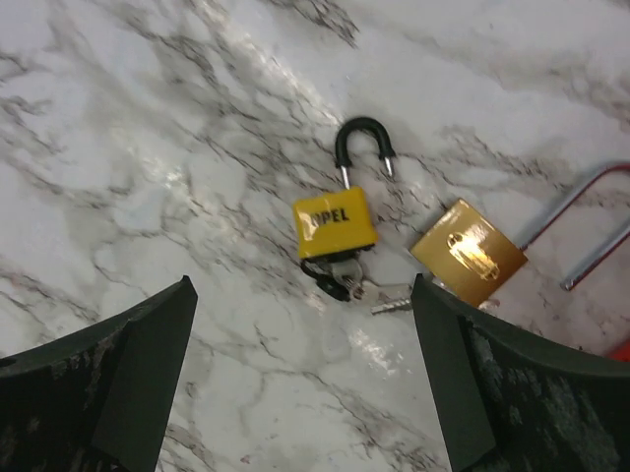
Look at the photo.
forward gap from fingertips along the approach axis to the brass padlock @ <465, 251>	6.1 cm
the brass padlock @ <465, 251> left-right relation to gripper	right
